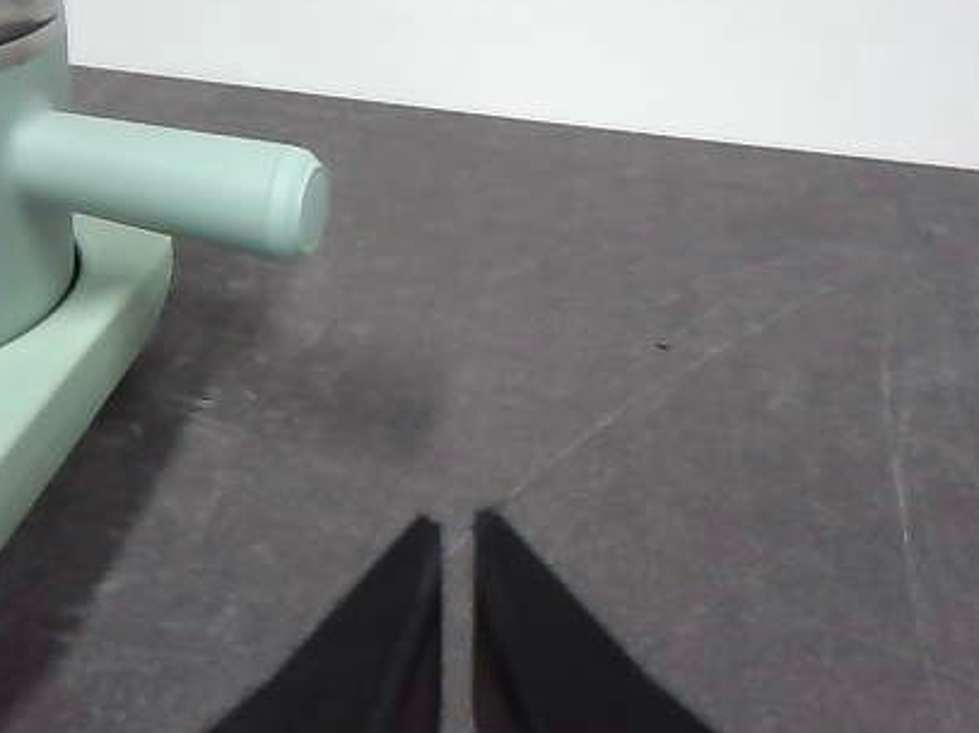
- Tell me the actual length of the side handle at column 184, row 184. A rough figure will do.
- Around 0.09 m
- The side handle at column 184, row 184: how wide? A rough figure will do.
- Around 0.03 m
